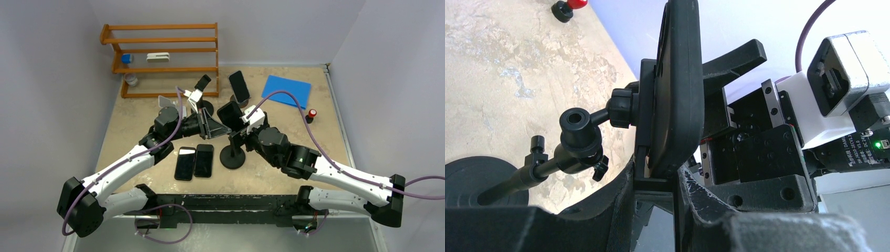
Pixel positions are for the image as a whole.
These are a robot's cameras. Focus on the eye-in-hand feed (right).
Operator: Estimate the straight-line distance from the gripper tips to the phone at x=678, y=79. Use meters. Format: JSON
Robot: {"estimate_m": 0.075}
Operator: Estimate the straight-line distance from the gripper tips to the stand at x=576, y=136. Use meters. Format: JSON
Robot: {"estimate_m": 0.062}
